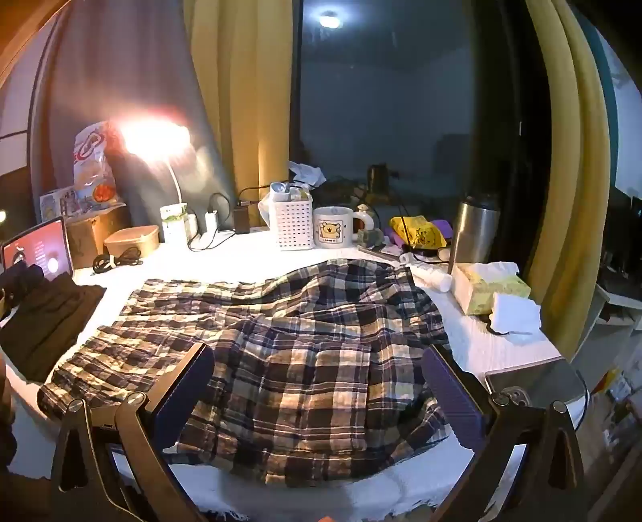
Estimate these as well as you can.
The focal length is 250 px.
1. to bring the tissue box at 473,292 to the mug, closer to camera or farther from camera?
Farther
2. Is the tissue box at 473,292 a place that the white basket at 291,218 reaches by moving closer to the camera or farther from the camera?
Closer
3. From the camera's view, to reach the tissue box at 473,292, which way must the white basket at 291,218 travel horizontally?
Right
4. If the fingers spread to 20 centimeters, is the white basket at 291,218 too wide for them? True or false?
False
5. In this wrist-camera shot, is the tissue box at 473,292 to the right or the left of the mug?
Right
